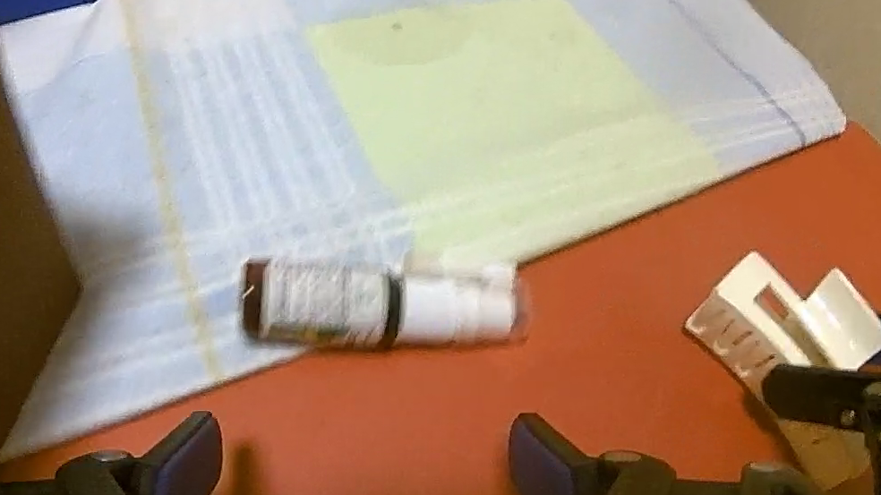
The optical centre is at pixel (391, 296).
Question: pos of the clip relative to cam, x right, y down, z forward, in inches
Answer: (5.6, 0.7, 7.7)

